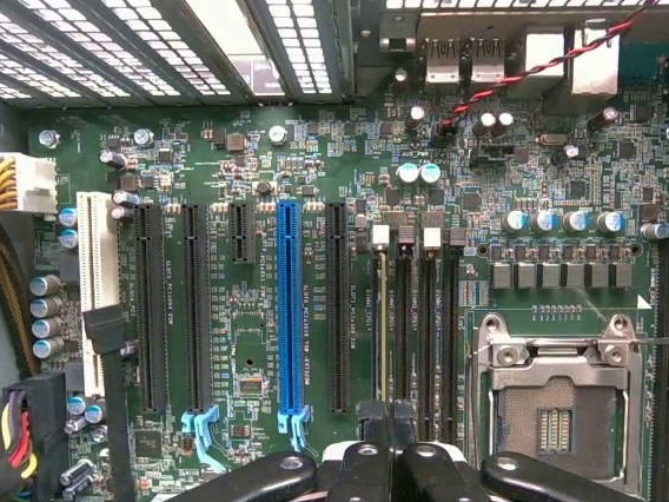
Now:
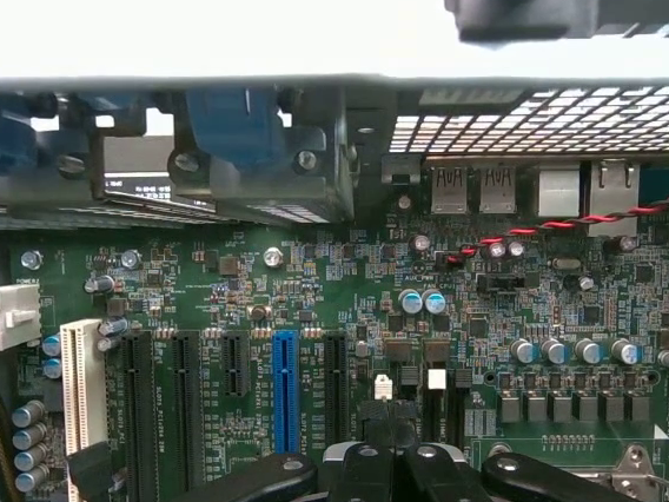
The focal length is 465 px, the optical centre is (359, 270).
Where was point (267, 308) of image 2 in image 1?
[272, 183]
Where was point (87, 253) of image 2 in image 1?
[101, 133]
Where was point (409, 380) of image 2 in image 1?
[406, 238]
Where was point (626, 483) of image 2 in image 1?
[610, 347]
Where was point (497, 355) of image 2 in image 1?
[489, 227]
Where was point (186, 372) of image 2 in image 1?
[195, 239]
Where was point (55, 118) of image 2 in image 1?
out of view
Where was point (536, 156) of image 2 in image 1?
[523, 12]
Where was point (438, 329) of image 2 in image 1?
[433, 203]
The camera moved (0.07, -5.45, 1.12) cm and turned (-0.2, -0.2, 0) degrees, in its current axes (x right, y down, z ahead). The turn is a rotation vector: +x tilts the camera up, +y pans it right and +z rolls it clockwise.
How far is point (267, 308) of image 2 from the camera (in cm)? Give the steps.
Match in image 1: (272, 183)
Lens distortion: small
Corrected for the turn = (272, 183) rotated by (0.2, 0.2, 0) degrees = (274, 181)
Disparity in y = 181 − 308 = -127 px
Pixels from centre = 181 − 270 = -89 px
Depth = (focal length × move down − pixels from centre × move ahead) ÷ disparity = (465 × (-5.45) − (-89) × 1.12) ÷ (-127) = (-2534.25 − (-99.68)) ÷ (-127) = -2434.57 ÷ (-127) = 19.2 cm
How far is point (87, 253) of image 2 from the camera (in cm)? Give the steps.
Match in image 1: (101, 133)
Lens distortion: small
Corrected for the turn = (101, 133) rotated by (0.2, 0.2, 0) degrees = (103, 132)
Disparity in y = 132 − 253 = -121 px
Pixels from centre = 132 − 270 = -138 px
Depth = (focal length × move down − pixels from centre × move ahead) ÷ disparity = (465 × (-5.45) − (-138) × 1.12) ÷ (-121) = (-2534.25 − (-154.56)) ÷ (-121) = -2379.69 ÷ (-121) = 19.7 cm
